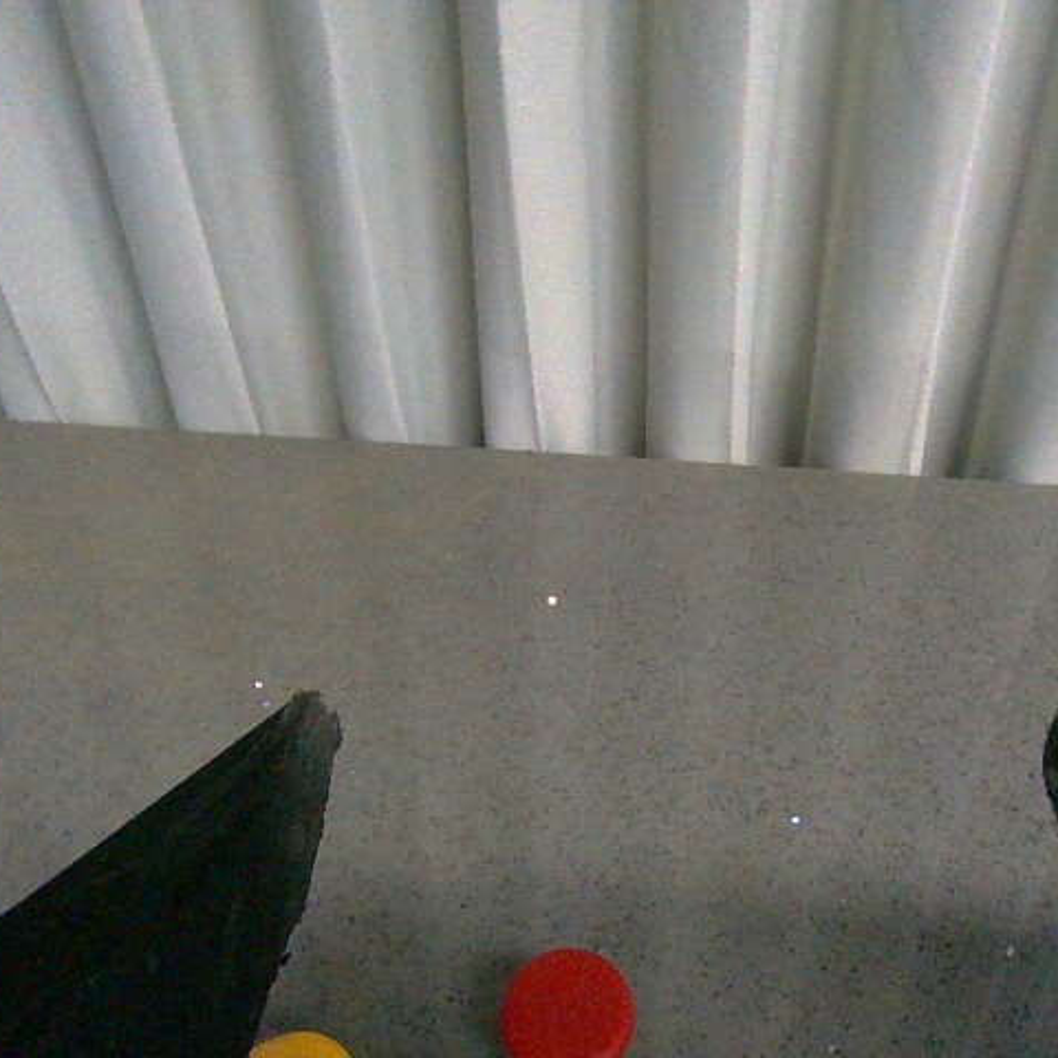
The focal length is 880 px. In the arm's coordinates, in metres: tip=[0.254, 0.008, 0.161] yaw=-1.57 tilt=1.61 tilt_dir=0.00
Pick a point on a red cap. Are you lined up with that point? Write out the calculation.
Red cap: at (569, 1003)
Where the gripper would land if it went straight down: below the image
Error right in the image ≈ -0.014 m
Error up in the image ≈ 0.080 m
Image right, in the arm's axes = (cos(yaw), sin(yaw)) = (cos(-1.57), sin(-1.57)) = (0.001, -1.000)
Image up, in the arm's axes = (-sin(yaw), cos(yaw)) = (1.000, 0.001)
Move = error right · image right + error up · image up = -0.014 · (0.001, -1.000) + 0.080 · (1.000, 0.001) = (0.080, 0.014) m
Goal = tip + move = (0.254, 0.008) + (0.080, 0.014) = (0.334, 0.022) m
Length of the move = √(0.080² + 0.014²) = 0.081 m
Lined up (within 0.02 m)? 0.081 ≥ 0.02, so no
